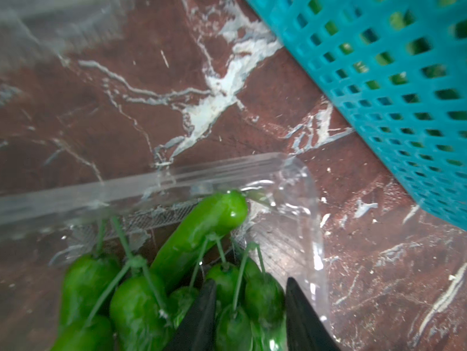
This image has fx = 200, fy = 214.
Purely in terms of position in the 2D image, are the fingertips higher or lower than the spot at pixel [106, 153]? In the 2D image, the fingertips appear lower than the spot at pixel [106, 153].
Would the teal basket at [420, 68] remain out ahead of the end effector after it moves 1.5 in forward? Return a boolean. false
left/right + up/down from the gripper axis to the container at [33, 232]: The alignment correction needed for the container at [33, 232] in the end effector's frame is 4.2 in left and 0.8 in up.
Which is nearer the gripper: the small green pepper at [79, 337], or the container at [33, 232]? Of the container at [33, 232] and the small green pepper at [79, 337], the fingertips are closer to the small green pepper.
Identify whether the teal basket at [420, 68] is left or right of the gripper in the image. The side of the gripper that the teal basket at [420, 68] is on is the right.
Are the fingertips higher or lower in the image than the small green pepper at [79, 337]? In the image, the fingertips appear higher than the small green pepper at [79, 337].
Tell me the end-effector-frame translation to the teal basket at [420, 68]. In the end effector's frame, the offset from the fingertips to the teal basket at [420, 68] is 2.7 in right, 3.5 in up and 1.0 in forward.
